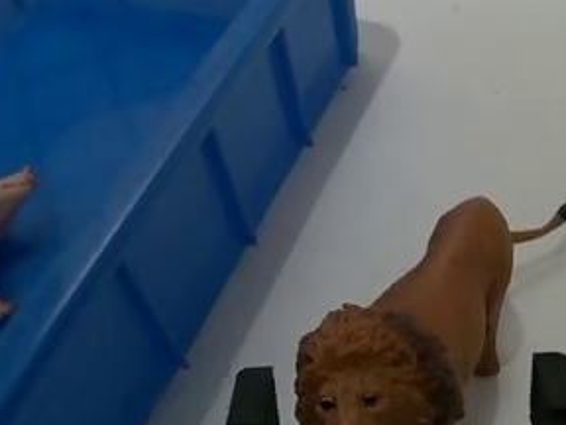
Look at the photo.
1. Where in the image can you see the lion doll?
x=433, y=300
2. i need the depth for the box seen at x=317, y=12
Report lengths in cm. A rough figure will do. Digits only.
27
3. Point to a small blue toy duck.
not in the image
